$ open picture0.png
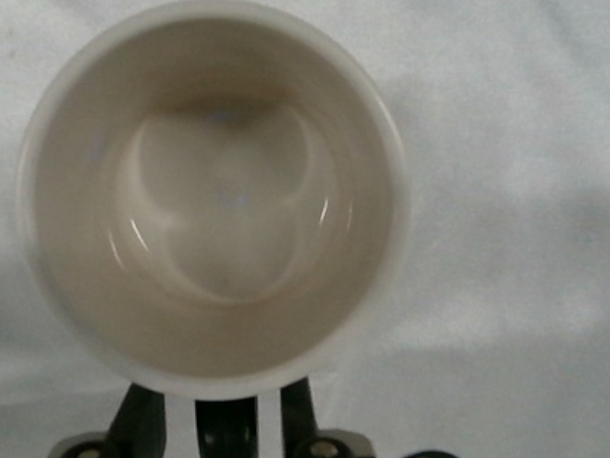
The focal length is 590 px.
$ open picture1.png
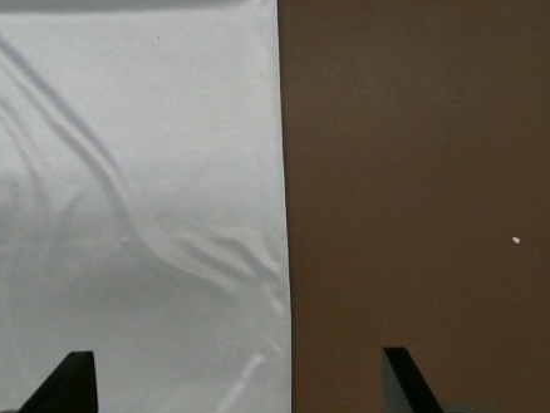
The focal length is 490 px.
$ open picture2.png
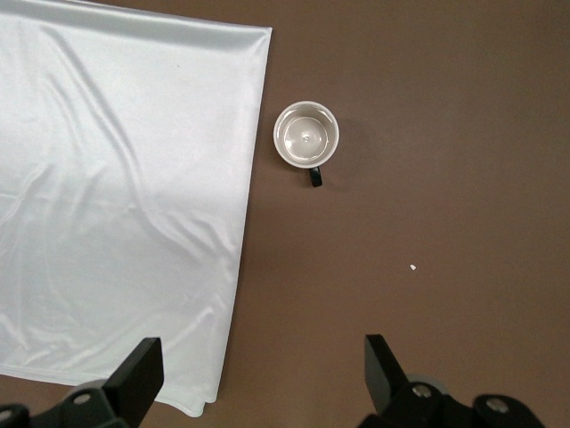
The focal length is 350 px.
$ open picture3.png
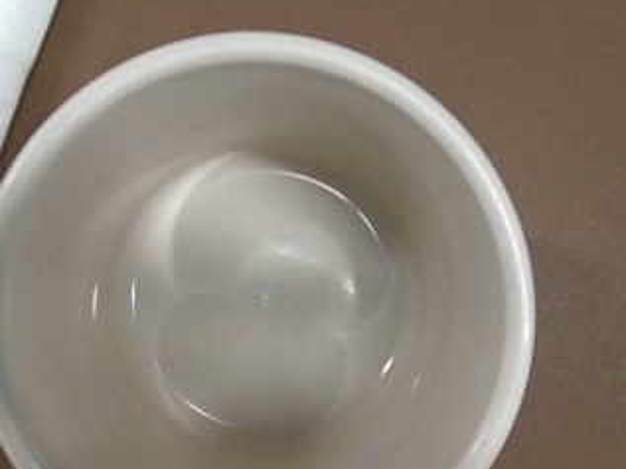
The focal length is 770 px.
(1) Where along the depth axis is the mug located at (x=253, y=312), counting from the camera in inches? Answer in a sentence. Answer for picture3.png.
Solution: Its depth is about 8.0 in.
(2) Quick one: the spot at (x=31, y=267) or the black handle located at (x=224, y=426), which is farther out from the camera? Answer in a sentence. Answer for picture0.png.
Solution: The black handle located at (x=224, y=426) is more distant.
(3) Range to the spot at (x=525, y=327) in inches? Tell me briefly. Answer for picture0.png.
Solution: Somewhere near 9.2 in.
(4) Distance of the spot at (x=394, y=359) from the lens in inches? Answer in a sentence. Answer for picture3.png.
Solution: The camera is 7.8 in from the spot at (x=394, y=359).
